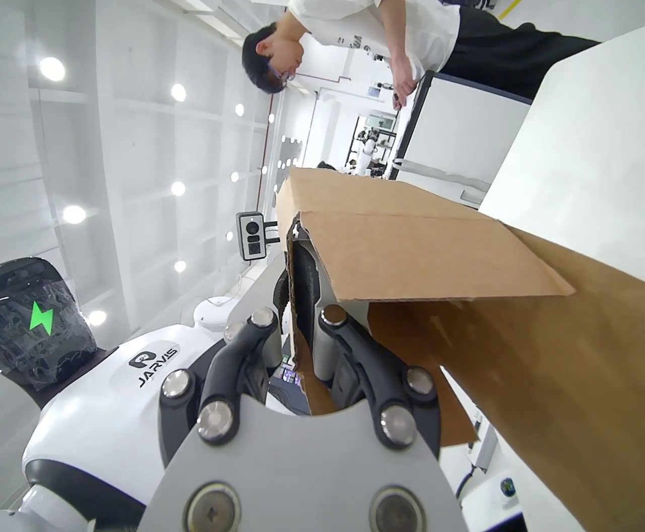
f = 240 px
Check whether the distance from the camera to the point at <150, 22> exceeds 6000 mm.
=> No.
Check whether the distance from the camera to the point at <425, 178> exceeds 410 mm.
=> Yes.
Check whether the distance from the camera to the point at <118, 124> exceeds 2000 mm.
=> Yes.
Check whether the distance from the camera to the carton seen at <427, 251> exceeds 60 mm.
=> Yes.
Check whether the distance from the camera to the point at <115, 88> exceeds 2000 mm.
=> Yes.
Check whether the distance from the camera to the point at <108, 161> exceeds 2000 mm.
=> Yes.
